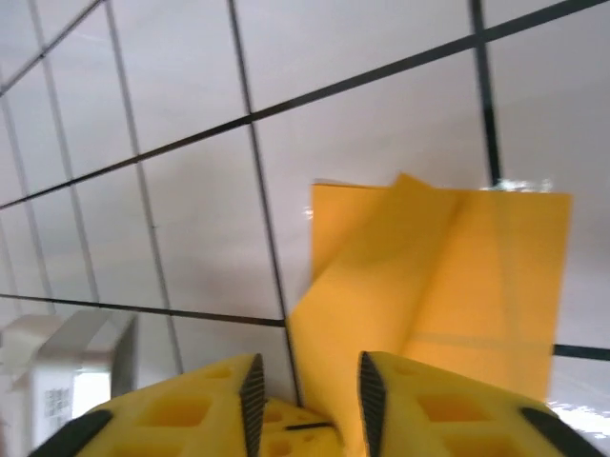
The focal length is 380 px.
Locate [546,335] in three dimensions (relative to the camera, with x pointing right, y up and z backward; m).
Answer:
(0.077, -0.033, -0.119)

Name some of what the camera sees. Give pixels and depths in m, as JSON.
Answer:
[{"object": "tabletop", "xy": [172, 86], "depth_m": 0.205}, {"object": "paper", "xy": [448, 276], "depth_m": 0.134}]

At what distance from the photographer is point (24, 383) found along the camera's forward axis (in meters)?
0.13

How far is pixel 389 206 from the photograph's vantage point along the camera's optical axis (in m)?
0.14

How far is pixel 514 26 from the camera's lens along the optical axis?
110mm

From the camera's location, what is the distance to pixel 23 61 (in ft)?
1.01

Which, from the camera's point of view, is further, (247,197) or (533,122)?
(247,197)

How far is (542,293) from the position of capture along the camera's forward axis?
118 mm

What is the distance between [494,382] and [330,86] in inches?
4.95

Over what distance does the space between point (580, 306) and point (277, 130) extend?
0.13m

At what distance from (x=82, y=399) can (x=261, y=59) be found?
151 millimetres

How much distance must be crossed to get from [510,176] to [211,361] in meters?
0.19

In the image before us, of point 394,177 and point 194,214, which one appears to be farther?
point 194,214

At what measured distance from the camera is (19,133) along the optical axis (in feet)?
1.11

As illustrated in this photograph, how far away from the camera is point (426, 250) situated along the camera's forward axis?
5.41 inches

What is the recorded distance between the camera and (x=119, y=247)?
10.55 inches

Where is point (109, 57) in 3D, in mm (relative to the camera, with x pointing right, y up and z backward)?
(-123, 111, -235)

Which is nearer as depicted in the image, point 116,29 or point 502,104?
point 502,104
